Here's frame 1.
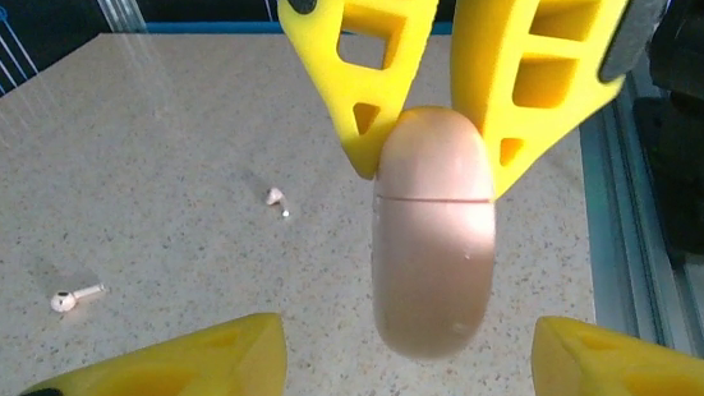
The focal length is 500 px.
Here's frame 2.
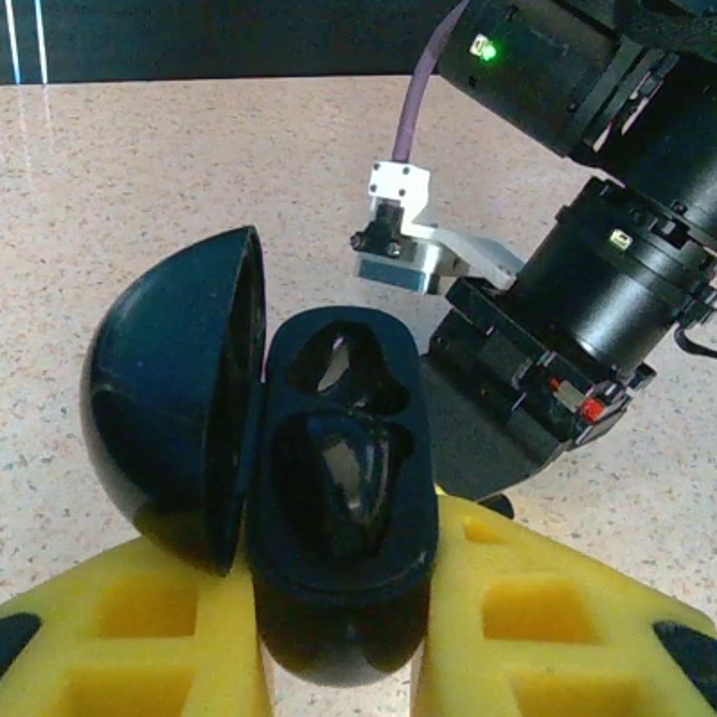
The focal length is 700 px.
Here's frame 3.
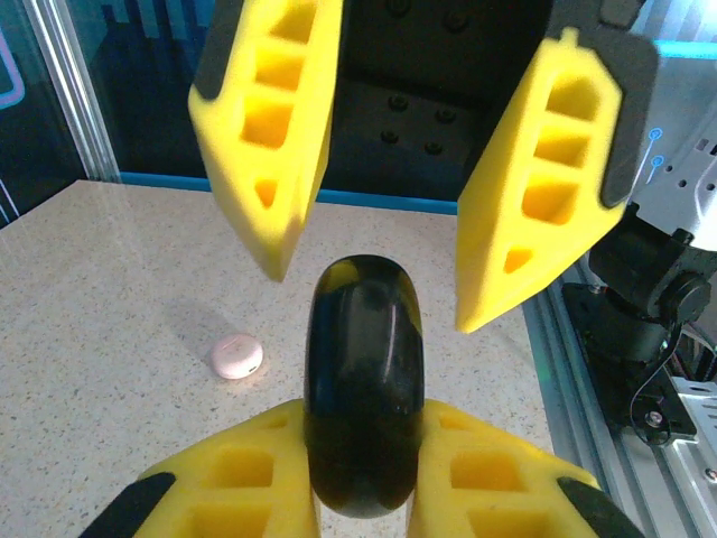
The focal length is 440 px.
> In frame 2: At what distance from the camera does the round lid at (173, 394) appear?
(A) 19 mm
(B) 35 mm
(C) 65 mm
C
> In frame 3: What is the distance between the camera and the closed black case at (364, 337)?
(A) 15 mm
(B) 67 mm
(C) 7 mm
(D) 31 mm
B
